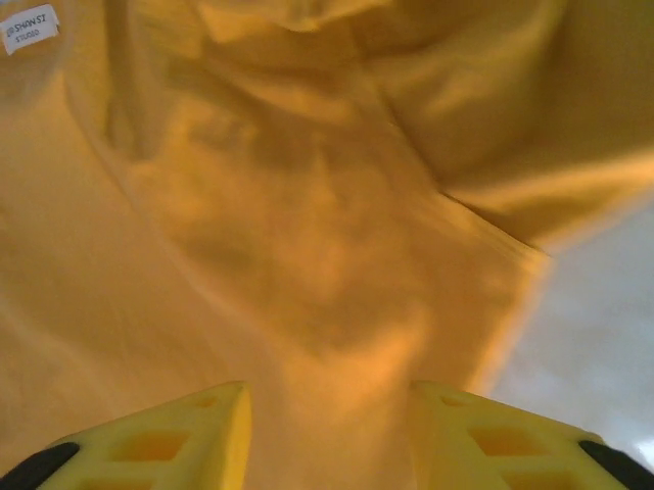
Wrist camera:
Q1. From the wrist camera's point of view, how high or low is the rumpled sleeve seen at 511,102 relative to the gripper's aim? (Unit: cm)
A1. 5.7 centimeters up

Q2. If we only count the gripper's forward direction, how far is the white neck label seen at 30,27 from the fingertips? (Unit: cm)
A2. Approx. 18.8 centimeters

Q3. Give the along-axis distance from the fingertip plane to the rumpled sleeve seen at 511,102. (Unit: cm)
A3. Approx. 8.7 centimeters

Q4. sideways + vertical offset from gripper axis to the white neck label seen at 30,27
(Unit: cm)
A4. 16.7 centimeters left, 8.8 centimeters up

Q5. Looking at the image, how far left or right of the fingertips is the rumpled sleeve seen at 511,102? (Unit: cm)
A5. 6.8 centimeters right

